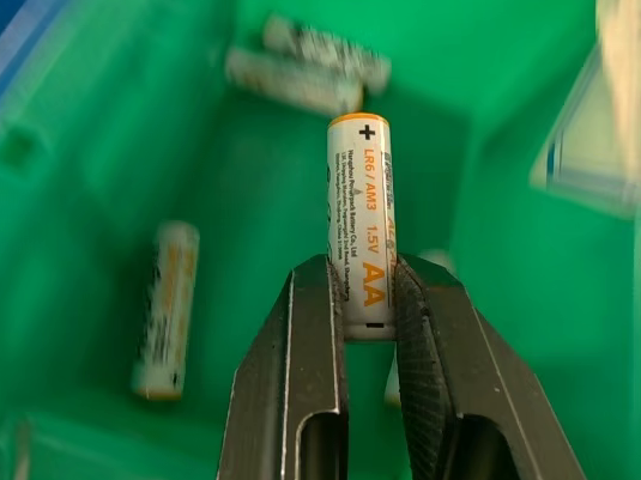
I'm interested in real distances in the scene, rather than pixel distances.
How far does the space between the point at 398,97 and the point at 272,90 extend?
63mm

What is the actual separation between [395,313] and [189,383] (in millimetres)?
104

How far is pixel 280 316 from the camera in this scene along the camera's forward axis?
0.071 m

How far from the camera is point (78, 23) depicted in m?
0.092

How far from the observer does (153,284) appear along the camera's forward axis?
6.49 inches

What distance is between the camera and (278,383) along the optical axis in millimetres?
60

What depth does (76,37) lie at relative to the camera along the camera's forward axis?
91 millimetres

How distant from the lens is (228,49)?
21.0 cm

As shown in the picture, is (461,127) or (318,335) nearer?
(318,335)

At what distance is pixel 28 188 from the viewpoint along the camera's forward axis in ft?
0.282

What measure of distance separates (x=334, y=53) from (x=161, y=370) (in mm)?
160

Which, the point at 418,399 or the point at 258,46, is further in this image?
the point at 258,46

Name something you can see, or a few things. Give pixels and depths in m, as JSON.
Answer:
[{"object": "upright AA battery", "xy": [358, 222], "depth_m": 0.094}]

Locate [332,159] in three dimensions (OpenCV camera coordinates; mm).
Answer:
(3, -18, 105)

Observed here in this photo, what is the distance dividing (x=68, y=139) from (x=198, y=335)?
0.095 m

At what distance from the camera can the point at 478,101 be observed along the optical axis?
23.5 centimetres

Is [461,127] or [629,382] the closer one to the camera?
[629,382]

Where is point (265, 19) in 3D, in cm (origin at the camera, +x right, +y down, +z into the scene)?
(-2.6, -10.3, 21.9)
